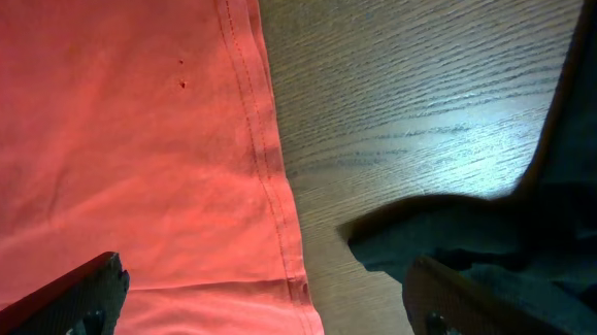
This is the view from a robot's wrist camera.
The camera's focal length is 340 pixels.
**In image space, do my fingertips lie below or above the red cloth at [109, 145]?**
below

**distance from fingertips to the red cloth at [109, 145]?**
around 140 millimeters

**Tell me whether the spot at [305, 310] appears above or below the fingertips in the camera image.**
below

